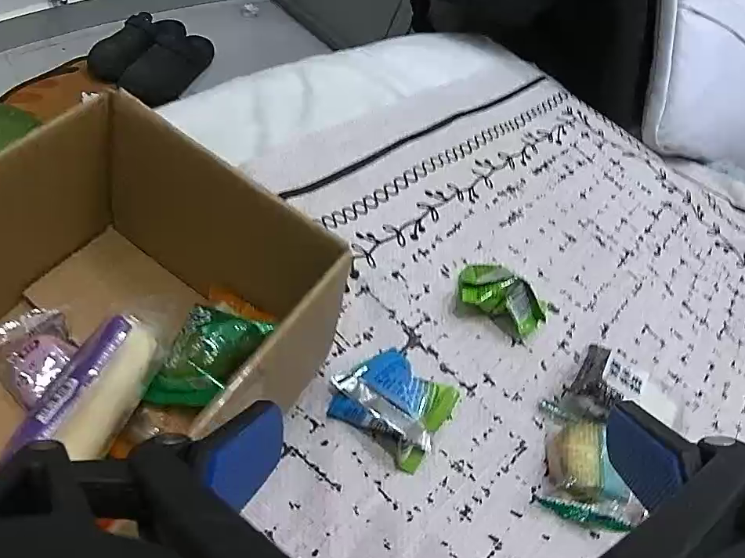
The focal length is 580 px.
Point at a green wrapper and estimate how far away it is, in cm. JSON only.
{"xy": [493, 289], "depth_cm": 34.4}
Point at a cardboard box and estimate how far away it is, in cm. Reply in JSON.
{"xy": [101, 212], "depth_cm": 27.3}
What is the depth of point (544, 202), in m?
0.455
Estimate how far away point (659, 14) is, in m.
0.549
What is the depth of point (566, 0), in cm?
55.9
